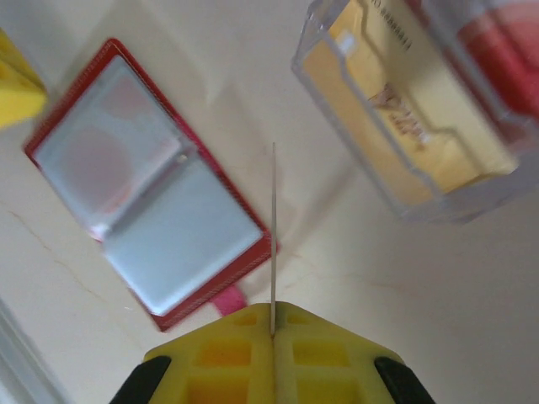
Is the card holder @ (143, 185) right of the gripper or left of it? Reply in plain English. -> Left, that's it.
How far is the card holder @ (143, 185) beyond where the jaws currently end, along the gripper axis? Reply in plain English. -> About 11.2cm.
